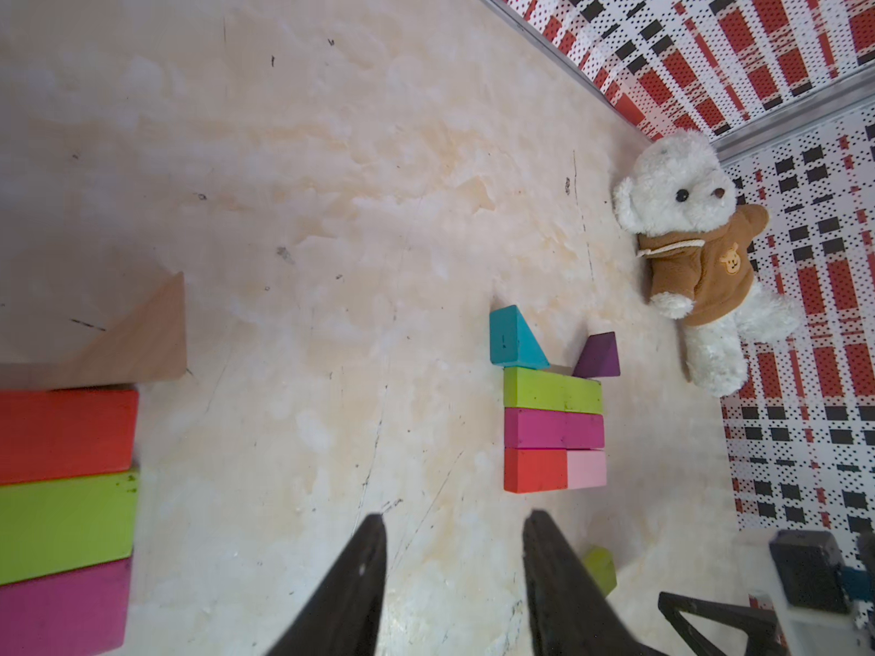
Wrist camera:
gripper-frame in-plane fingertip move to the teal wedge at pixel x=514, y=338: 45 millimeters right, 46 millimeters down.
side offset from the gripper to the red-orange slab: 150 millimeters left.
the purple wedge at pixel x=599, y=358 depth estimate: 352 millimeters.
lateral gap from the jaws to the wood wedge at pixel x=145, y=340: 119 millimeters left.
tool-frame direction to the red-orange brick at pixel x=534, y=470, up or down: Down.
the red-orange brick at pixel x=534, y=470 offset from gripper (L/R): 62 millimeters right.
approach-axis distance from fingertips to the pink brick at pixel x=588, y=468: 176 millimeters.
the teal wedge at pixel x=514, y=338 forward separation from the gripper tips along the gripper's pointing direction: 180 millimeters.
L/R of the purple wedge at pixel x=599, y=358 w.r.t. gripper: Right.
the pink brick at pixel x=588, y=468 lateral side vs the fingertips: Right.
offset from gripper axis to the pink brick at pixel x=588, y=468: 119 millimeters right, 167 millimeters down.
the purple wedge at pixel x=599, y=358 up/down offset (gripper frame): 99 millimeters down.
